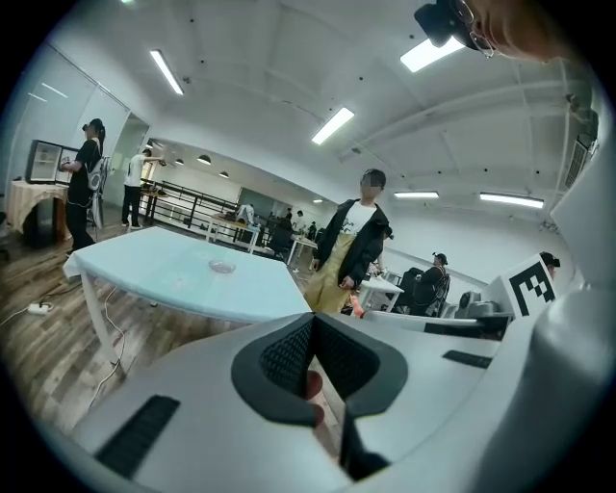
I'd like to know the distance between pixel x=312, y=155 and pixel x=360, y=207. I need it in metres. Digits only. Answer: 3.32
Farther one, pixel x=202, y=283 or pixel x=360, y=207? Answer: pixel x=360, y=207
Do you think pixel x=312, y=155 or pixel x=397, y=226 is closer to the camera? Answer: pixel x=312, y=155
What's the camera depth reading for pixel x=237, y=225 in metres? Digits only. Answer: 2.49
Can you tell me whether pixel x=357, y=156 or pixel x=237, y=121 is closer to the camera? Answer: pixel x=237, y=121
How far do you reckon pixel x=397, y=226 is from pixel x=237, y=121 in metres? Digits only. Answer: 5.76
